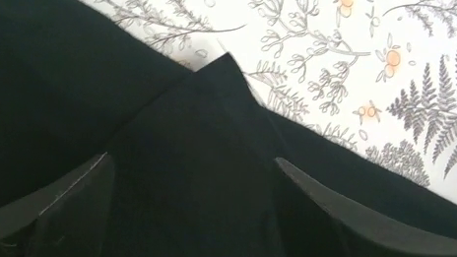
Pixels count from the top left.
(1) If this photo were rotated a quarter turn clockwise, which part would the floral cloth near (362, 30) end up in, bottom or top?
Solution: bottom
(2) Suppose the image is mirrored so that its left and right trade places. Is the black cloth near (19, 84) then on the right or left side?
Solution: right
